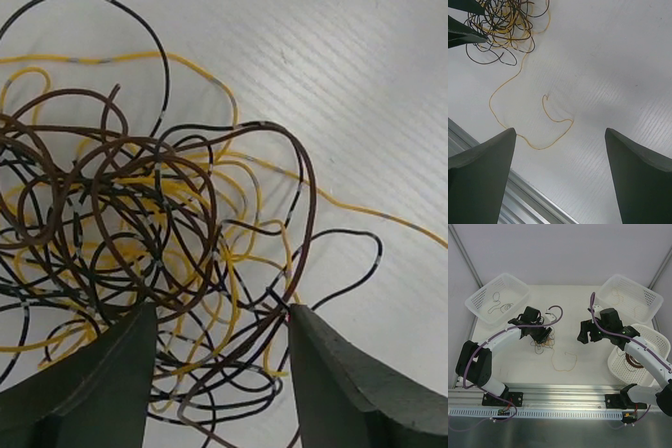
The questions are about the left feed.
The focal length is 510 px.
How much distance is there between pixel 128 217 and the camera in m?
0.203

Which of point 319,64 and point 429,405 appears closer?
point 429,405

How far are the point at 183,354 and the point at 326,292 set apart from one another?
0.234ft

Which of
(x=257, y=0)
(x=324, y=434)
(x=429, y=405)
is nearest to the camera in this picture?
(x=429, y=405)

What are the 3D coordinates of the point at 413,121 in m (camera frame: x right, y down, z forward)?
(0.078, -0.042, 0.217)

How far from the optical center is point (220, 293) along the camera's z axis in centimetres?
22.7

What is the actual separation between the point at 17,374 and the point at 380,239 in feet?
0.585

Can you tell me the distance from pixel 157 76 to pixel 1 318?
5.01 inches

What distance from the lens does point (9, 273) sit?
21.4 centimetres

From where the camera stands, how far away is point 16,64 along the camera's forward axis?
0.206 m

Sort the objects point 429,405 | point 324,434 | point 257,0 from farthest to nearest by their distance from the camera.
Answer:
point 257,0 > point 324,434 > point 429,405

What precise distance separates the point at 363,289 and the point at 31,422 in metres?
0.188

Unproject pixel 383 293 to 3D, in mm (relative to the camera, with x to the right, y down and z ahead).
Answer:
(71, 32, 231)

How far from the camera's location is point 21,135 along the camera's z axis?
0.686 ft

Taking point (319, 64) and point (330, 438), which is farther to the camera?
point (319, 64)

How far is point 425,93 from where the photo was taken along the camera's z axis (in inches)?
8.45

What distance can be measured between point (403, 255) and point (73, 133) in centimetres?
15.2

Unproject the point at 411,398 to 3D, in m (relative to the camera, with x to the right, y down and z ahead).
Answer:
(0.029, 0.028, 0.079)

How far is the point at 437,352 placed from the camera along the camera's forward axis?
0.238 m

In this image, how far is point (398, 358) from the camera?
237mm

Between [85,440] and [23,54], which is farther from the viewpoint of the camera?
[23,54]

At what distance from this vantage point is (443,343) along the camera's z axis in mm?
237

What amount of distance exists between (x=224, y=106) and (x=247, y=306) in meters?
0.088
